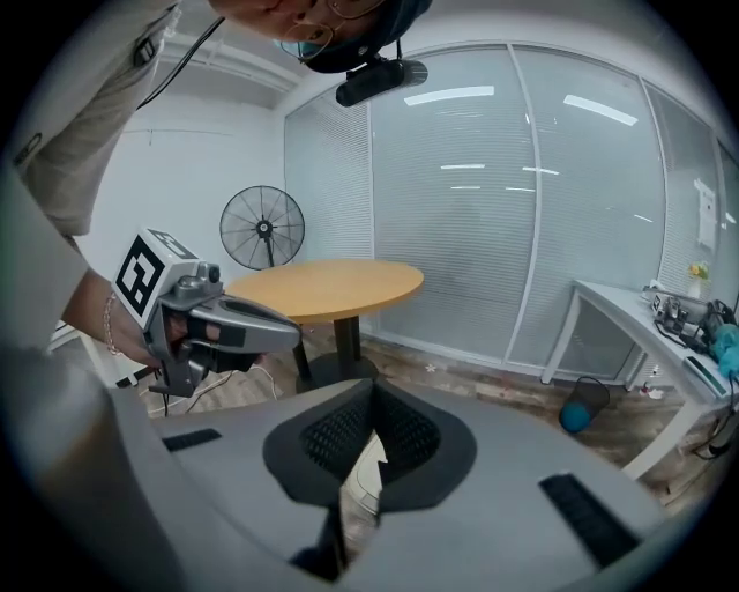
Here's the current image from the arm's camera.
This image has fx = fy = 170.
For this image, determine the depth of the fan. Roughly is fine. Write numbers in words. If something is missing from the image, reply "absent".
=> one hundred thirty-nine centimetres
depth of pixel (489, 252)
Roughly is fine. Write numbers in words.
=> ninety-six centimetres
For this photo, is pixel (311, 208) or pixel (316, 359) closer to the camera?
=> pixel (316, 359)
